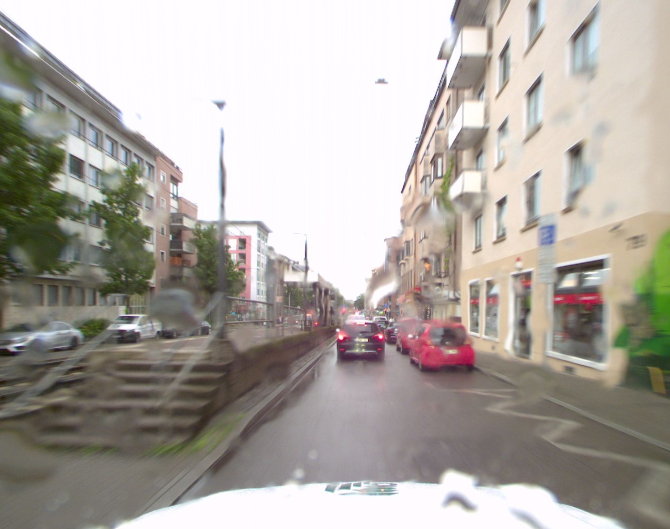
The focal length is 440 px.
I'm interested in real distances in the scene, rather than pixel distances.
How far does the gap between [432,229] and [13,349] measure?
2385 cm

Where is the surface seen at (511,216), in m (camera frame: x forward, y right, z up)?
(16.29, 6.56, 1.72)

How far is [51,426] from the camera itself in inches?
209

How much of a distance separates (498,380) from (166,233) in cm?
4471

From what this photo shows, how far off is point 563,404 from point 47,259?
22.9 meters

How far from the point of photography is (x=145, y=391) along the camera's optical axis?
19.7 ft

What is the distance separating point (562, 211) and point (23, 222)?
2088cm

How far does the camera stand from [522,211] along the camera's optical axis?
49.8ft

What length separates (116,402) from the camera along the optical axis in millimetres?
5825

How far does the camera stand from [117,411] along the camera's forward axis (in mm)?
5645

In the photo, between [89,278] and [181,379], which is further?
[89,278]

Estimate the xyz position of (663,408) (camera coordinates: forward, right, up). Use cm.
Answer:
(677, 542, -233)

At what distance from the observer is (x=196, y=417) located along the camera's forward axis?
5.54 m

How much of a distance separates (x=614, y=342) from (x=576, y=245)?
2935mm

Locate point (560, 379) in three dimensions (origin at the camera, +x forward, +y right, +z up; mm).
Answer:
(9999, 5395, -2719)

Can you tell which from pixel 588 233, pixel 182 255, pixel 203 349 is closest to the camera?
pixel 203 349

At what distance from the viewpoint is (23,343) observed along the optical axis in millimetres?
18867

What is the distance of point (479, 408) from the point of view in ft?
23.5

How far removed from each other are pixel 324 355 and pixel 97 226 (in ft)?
89.4

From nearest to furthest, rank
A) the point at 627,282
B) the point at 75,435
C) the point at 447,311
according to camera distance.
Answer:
the point at 75,435
the point at 627,282
the point at 447,311

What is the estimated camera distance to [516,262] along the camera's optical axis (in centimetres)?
1534

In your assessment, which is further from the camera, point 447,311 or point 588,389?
point 447,311

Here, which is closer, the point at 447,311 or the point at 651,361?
the point at 651,361
